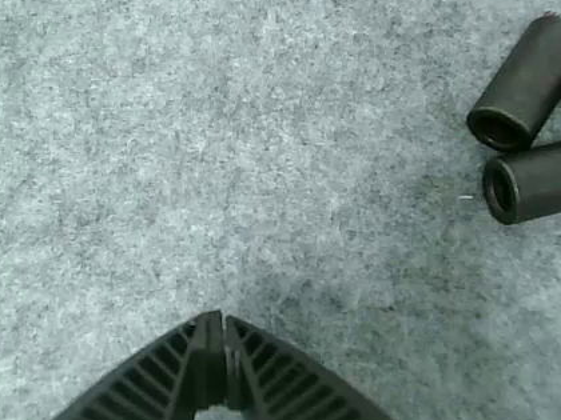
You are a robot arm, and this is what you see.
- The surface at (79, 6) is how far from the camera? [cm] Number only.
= 18.5
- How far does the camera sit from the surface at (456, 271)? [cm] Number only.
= 15.9
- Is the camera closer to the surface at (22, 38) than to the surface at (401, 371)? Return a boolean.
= false
